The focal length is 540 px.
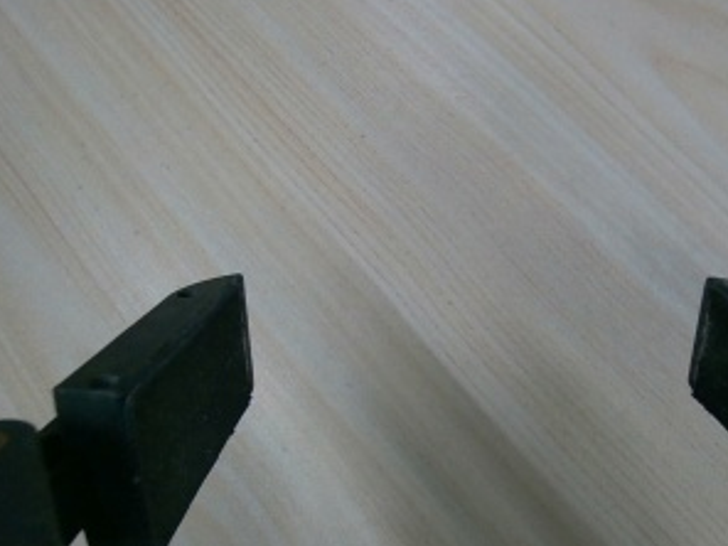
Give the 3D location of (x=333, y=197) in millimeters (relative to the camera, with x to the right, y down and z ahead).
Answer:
(-8, -21, 153)

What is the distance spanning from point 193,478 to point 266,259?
0.081m

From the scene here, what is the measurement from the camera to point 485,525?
127 mm

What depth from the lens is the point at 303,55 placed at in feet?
0.544

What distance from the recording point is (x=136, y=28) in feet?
0.586

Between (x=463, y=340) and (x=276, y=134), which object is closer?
(x=463, y=340)

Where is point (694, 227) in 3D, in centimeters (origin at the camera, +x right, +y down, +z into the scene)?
(8.8, -1.2, 13.3)

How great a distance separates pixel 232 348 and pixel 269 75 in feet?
0.345

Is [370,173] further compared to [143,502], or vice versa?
[370,173]

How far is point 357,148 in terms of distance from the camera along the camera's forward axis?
0.510ft

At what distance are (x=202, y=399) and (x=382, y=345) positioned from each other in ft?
0.218

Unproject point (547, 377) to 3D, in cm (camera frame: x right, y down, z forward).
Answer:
(4.6, 2.7, 13.2)

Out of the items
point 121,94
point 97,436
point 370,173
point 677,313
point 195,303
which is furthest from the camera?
point 121,94

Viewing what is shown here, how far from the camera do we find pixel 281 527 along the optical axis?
0.444ft

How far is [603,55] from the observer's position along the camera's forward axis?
148 millimetres

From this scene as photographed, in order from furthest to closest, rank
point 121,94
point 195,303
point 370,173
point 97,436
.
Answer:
point 121,94 > point 370,173 > point 195,303 > point 97,436

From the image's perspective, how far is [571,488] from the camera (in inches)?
4.91

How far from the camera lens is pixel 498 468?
0.129 m

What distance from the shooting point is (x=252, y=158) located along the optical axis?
0.161 meters

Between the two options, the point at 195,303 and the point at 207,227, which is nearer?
the point at 195,303

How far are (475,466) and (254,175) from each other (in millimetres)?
100

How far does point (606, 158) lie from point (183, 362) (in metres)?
0.121

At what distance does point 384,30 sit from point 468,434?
0.120 m
